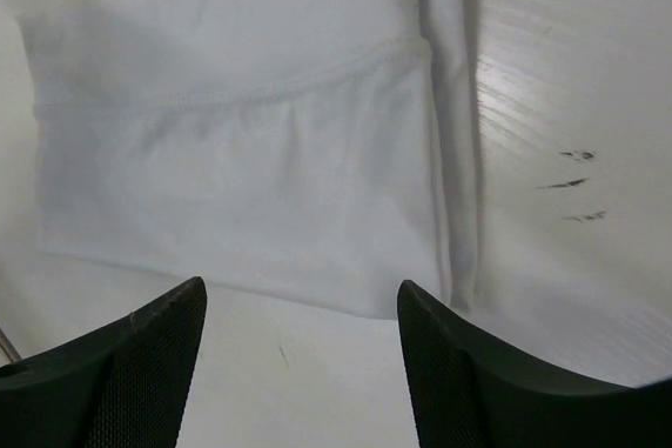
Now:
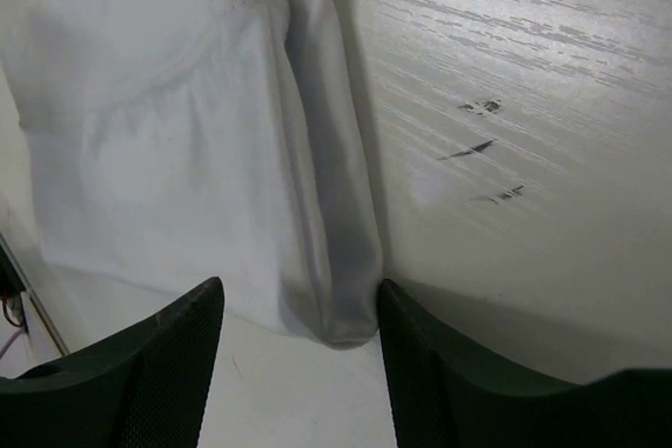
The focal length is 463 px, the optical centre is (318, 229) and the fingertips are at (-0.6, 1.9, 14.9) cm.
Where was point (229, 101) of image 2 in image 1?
[349, 124]
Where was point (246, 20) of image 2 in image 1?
[408, 68]
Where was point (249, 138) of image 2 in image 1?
[378, 157]
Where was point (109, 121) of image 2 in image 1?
[177, 121]
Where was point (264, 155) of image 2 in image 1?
[400, 172]
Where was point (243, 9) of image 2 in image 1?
[408, 60]
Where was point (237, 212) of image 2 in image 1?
[337, 216]
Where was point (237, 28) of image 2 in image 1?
[398, 73]
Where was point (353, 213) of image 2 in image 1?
[460, 224]
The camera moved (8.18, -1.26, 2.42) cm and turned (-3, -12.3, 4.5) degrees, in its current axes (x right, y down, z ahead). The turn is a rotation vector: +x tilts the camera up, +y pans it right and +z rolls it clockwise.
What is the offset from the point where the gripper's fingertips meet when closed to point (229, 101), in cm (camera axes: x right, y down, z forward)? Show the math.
Match in image 1: (349, 124)
Lens distortion: small
With the camera's turn undone = (349, 124) rotated by (3, 12.3, -4.5) degrees = (443, 87)
Shift in x = 443 - 229 = 214 px
Pixels from centre = 443 - 318 = 125 px
Depth = (focal length × move right - pixels from centre × move ahead) / shift = (463 × 8.18 - 125 × 2.42) / 214 = (3787.34 - 302.5) / 214 = 3484.84 / 214 = 16.3 cm
Right of the camera = (x - centre x) × depth / focal length = (229 - 318) × 16.3 / 463 = -3.1 cm
Down from the camera = (y - centre y) × depth / focal length = (101 - 229) × 16.3 / 463 = -4.5 cm
Offset = (right, down, depth) - fingertips = (-3.1, -4.5, 16.3) - (-0.6, 1.9, 14.9) = (-2.5, -6.4, 1.4) cm
Would closing now pinch that exact spot? no
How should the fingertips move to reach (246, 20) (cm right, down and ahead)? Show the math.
Match in image 1: (408, 68)
Lens distortion: small
With the camera's turn undone = (408, 68) rotated by (3, 12.3, -4.5) degrees = (505, 17)
Shift in x = 505 - 246 = 259 px
Pixels from centre = 505 - 318 = 187 px
Depth = (focal length × move right - pixels from centre × move ahead) / shift = (463 × 8.18 - 187 × 2.42) / 259 = (3787.34 - 452.54) / 259 = 3334.8 / 259 = 12.9 cm
Right of the camera = (x - centre x) × depth / focal length = (246 - 318) × 12.9 / 463 = -2.0 cm
Down from the camera = (y - centre y) × depth / focal length = (20 - 229) × 12.9 / 463 = -5.8 cm
Offset = (right, down, depth) - fingertips = (-2.0, -5.8, 12.9) - (-0.6, 1.9, 14.9) = (-1.4, -7.7, -2.0) cm
Would closing now pinch that exact spot? no
